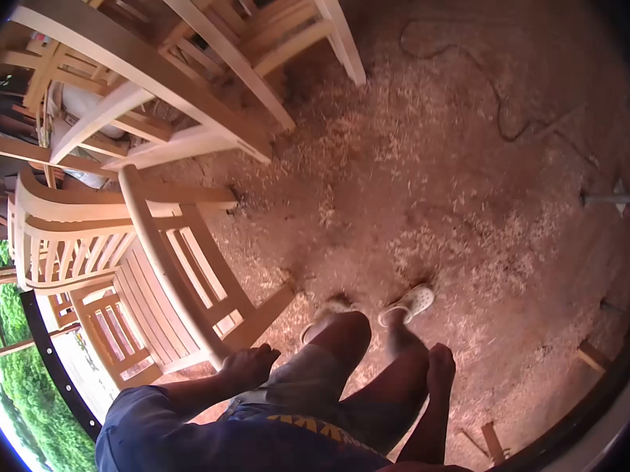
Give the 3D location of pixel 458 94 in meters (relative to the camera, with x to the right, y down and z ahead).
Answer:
(0.651, -0.631, 0.808)

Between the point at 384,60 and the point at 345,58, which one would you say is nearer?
the point at 345,58

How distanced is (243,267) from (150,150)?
71.6cm

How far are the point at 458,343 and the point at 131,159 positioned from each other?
1804mm

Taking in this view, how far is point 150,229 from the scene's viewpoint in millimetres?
471

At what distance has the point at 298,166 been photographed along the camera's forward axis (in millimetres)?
1019

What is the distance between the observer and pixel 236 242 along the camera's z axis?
1123mm

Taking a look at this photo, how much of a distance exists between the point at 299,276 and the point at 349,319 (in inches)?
21.55

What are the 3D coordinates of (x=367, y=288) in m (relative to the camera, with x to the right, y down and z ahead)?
(0.225, 0.229, 1.011)

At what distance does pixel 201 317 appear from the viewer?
0.485 metres

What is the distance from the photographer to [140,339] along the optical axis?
860 mm

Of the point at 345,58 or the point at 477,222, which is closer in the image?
the point at 345,58

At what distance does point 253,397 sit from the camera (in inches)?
16.36

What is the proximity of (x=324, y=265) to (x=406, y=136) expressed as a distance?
2.173ft

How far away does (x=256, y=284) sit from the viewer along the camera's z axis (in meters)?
1.125

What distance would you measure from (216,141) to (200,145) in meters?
0.084

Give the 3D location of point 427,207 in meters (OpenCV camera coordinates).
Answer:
(0.468, -0.115, 0.926)

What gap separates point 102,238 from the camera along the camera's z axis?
1.884 ft

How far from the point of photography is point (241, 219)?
3.602 feet

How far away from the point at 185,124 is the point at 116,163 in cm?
44.4

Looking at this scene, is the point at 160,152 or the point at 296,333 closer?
the point at 160,152
